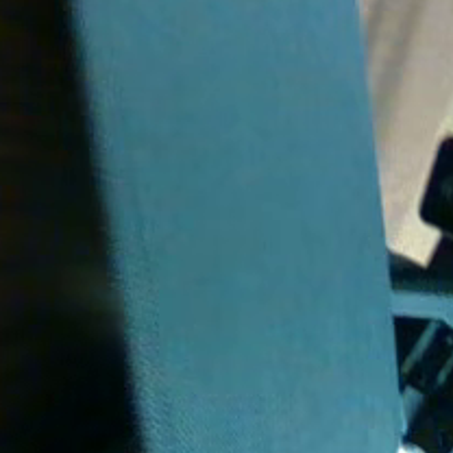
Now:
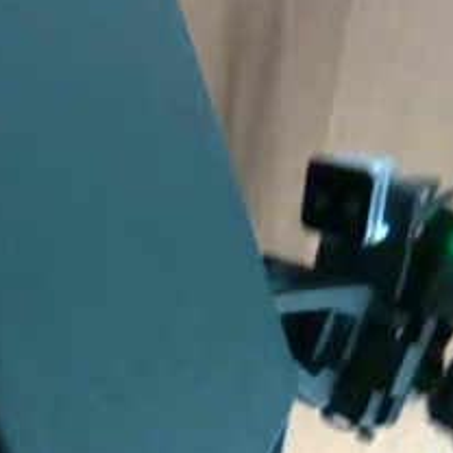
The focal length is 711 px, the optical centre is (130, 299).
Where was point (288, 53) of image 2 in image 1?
[426, 50]
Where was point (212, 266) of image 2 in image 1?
[365, 251]
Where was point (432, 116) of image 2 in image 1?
out of view
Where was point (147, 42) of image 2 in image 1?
out of view
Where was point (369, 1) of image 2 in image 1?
out of view
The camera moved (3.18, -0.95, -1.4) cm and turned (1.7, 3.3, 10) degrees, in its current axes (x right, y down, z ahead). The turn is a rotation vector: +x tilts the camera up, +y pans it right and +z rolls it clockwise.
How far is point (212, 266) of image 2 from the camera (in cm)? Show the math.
Match in image 1: (365, 251)
Lens distortion: small
Corrected for the turn = (365, 251) rotated by (-1.7, -3.3, -10) degrees = (310, 237)
Parallax in x = 310 - 212 = 98 px
Pixels from centre = 310 - 130 = 180 px
Depth = (focal length × move right - pixels from centre × move ahead) / parallax = (711 × 3.18 - 180 × (-1.4)) / 98 = (2260.98 - (-252)) / 98 = 2512.98 / 98 = 25.6 cm
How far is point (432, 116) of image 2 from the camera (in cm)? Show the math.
Match in image 1: out of view, so can't triangulate
Depth ≈ 81.6 cm
